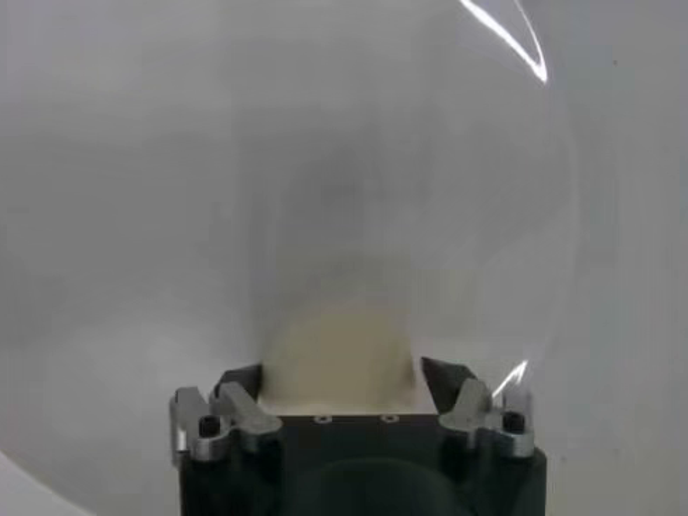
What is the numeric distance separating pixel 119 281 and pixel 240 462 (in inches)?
4.36

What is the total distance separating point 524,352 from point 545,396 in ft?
0.15

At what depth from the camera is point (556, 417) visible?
30.9 cm

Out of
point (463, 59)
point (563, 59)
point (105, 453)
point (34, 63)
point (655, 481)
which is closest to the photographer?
point (34, 63)

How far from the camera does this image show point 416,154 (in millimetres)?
248

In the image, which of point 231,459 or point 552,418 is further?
point 552,418

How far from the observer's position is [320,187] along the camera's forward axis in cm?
23.6

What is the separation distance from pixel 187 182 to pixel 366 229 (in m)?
0.09

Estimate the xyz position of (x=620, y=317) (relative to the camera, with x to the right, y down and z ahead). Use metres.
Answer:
(0.185, 0.040, 0.317)

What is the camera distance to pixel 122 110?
0.20m

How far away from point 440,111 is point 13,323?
230 mm

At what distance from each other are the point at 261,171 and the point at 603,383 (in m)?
0.27

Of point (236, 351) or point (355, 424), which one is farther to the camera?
point (236, 351)

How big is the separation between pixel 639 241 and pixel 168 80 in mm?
305

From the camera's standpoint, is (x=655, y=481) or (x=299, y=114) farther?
(x=655, y=481)

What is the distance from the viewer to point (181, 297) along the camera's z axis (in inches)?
8.61

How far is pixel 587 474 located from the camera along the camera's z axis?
32.3 centimetres

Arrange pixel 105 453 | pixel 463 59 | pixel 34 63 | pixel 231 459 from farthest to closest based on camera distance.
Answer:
pixel 463 59 → pixel 105 453 → pixel 34 63 → pixel 231 459

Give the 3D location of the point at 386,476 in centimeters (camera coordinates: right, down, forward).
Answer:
(1.2, 6.2, 13.2)

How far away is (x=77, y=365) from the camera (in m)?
0.20

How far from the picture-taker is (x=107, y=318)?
0.682 ft

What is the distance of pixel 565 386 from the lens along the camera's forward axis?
30.8 centimetres

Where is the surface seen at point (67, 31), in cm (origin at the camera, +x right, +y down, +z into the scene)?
(-11.6, -9.5, 19.0)
